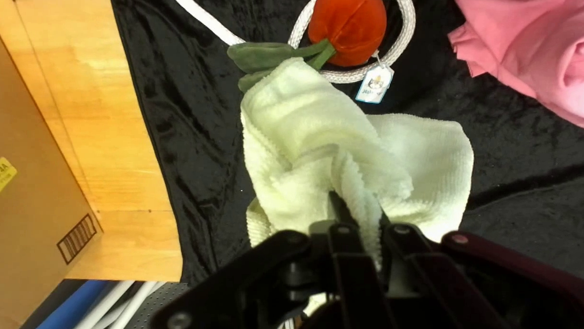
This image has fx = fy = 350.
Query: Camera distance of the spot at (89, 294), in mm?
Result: around 1218mm
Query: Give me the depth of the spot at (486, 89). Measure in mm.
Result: around 421mm
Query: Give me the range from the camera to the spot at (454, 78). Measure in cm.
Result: around 41.8cm
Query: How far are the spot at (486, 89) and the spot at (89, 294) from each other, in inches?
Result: around 53.0in
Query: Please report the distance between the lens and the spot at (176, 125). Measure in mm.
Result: around 475mm
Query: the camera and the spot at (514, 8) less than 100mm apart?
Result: no
